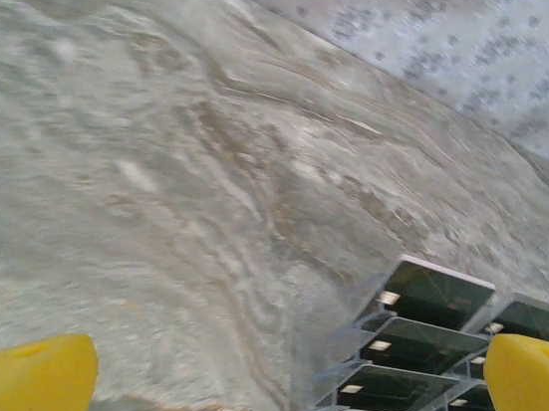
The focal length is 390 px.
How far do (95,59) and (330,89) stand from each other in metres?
0.24

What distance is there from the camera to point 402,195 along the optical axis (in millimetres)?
425

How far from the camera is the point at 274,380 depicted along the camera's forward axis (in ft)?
0.89

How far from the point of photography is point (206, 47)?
36.7 centimetres

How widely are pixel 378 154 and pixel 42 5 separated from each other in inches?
13.12

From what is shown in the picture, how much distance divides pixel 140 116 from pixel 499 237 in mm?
448

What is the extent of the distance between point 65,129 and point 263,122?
0.17 metres

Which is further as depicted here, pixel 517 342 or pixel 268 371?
pixel 268 371

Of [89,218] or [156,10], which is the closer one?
[89,218]

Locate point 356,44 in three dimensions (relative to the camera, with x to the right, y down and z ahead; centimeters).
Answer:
(10.0, -19.7, 47.6)

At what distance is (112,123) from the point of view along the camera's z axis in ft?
0.95

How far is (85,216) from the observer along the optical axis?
0.26 m

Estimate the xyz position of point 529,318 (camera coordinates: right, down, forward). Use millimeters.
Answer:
(180, 80, 268)

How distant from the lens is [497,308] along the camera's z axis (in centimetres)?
25.8

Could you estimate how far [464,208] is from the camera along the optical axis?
0.47 m

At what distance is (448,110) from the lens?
1.821 ft

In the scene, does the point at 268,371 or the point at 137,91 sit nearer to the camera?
the point at 268,371

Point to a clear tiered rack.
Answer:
(345, 378)
